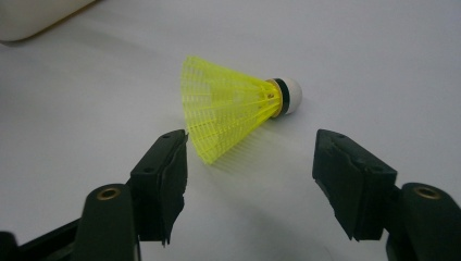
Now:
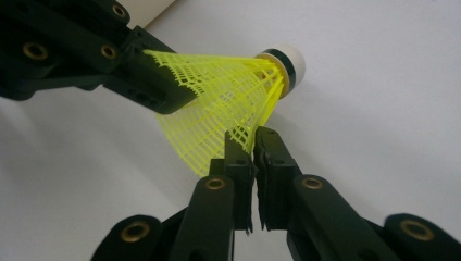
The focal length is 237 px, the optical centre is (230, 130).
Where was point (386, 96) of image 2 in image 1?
[215, 28]
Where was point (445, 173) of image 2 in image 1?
[241, 54]
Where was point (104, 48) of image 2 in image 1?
moved
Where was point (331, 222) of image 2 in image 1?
on the gripper
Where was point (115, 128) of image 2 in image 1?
[29, 68]
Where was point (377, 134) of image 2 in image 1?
[206, 44]
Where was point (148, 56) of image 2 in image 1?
moved
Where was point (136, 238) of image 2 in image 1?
on the gripper
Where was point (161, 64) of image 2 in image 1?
moved
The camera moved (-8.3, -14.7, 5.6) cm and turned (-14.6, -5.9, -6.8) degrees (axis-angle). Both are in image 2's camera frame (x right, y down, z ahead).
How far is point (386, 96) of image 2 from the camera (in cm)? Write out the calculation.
Match in image 1: (215, 28)
Lens distortion: small
Corrected for the turn = (215, 28) rotated by (14.6, 5.9, 6.8) degrees = (257, -54)
Shift in y = -54 − 96 = -150 px
Pixels from centre = -54 − 130 = -184 px
Depth = (focal length × move down − pixels from centre × move ahead) ÷ shift = (237 × (-14.7) − (-184) × 5.6) ÷ (-150) = (-3483.9 − (-1030.4)) ÷ (-150) = -2453.5 ÷ (-150) = 16.4 cm
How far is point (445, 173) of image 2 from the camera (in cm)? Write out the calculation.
Match in image 1: (241, 54)
Lens distortion: small
Corrected for the turn = (241, 54) rotated by (14.6, 5.9, 6.8) degrees = (283, -18)
Shift in y = -18 − 173 = -191 px
Pixels from centre = -18 − 130 = -148 px
Depth = (focal length × move down − pixels from centre × move ahead) ÷ shift = (237 × (-14.7) − (-148) × 5.6) ÷ (-191) = (-3483.9 − (-828.8)) ÷ (-191) = -2655.1 ÷ (-191) = 13.9 cm
